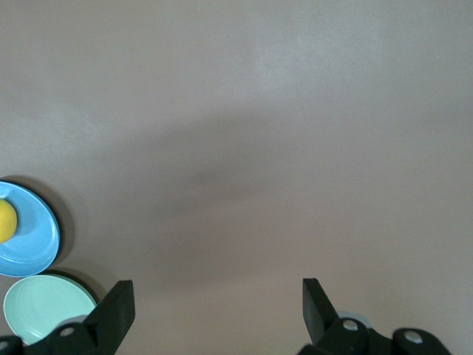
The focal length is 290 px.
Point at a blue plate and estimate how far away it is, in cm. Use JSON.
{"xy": [30, 251], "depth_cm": 55.8}
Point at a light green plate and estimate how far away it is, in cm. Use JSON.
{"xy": [40, 301], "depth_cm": 59.7}
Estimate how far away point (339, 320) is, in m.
0.110
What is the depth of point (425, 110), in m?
0.446
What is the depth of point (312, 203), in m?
0.503
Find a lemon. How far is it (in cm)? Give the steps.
Pixel: (9, 221)
Edge pixels: (8, 203), (8, 239)
Apparent size = 239 - 203 = 36 px
Actual size ≈ 6.9 cm
Distance from the camera = focal length * actual size / apparent size = 290 * 6.9 / 36 = 55.6 cm
